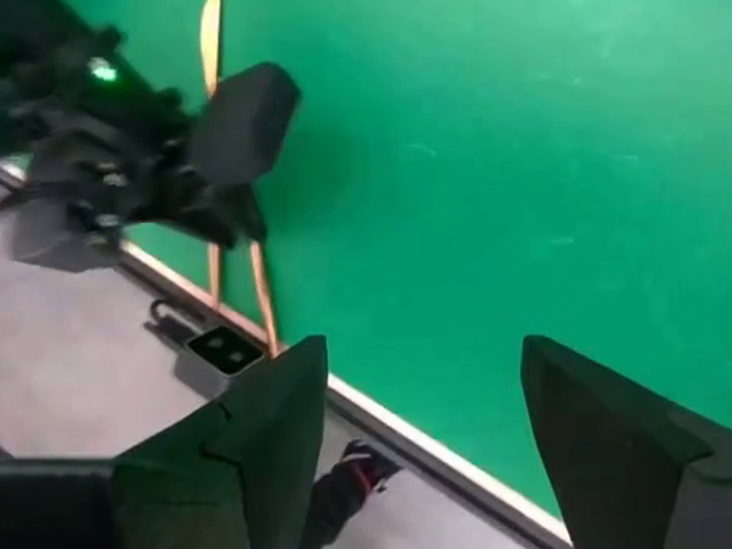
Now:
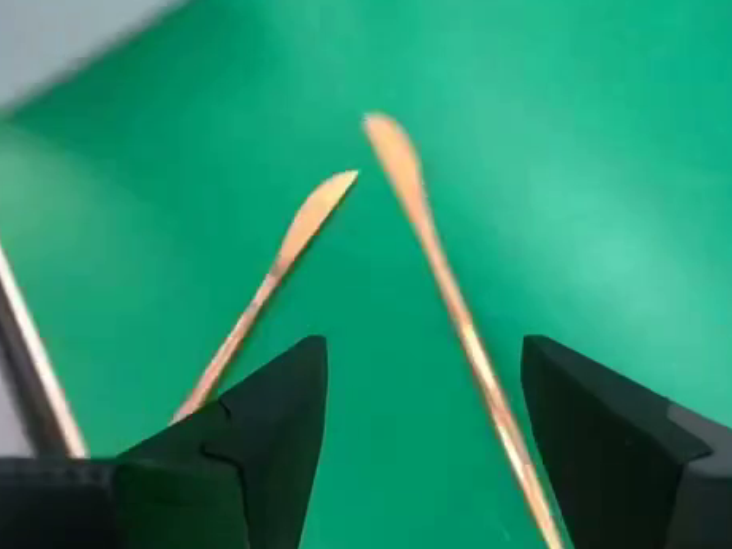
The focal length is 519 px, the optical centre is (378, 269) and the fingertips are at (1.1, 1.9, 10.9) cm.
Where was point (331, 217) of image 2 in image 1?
[222, 34]
